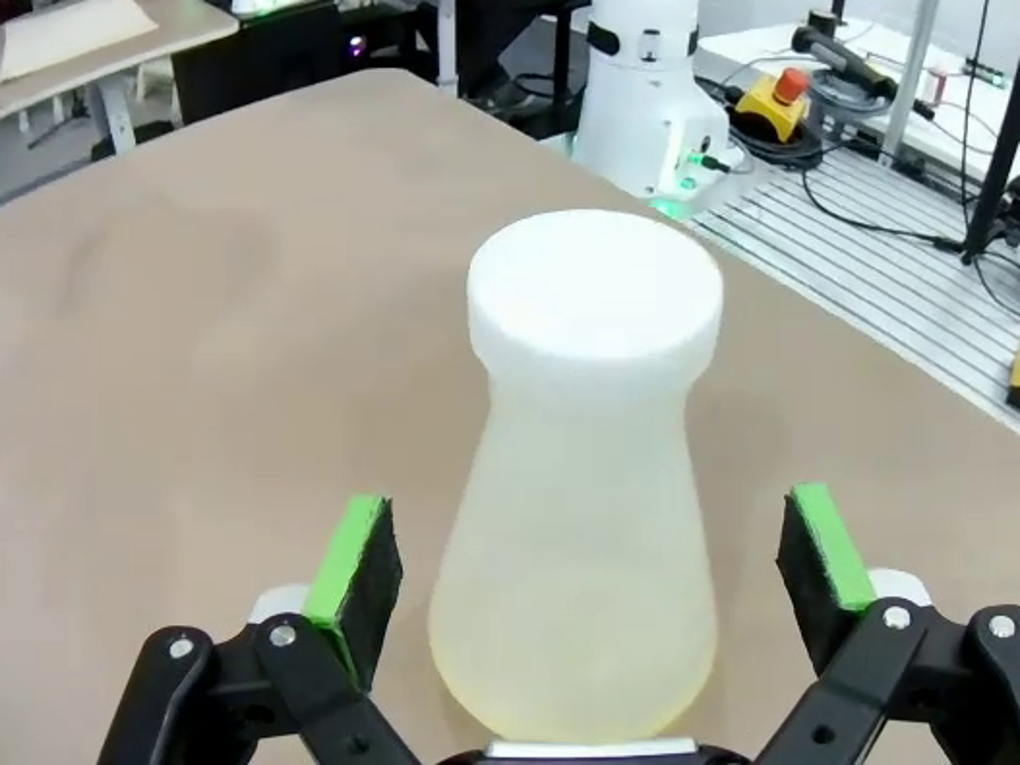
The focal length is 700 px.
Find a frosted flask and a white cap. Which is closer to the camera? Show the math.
Frosted flask: at (575, 595), depth ≈ 15.6 cm
White cap: at (591, 301), depth ≈ 13.0 cm
Depths: 13.0 < 15.6
Answer: white cap
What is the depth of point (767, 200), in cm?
79.3
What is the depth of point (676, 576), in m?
0.166
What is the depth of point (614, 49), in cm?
67.5
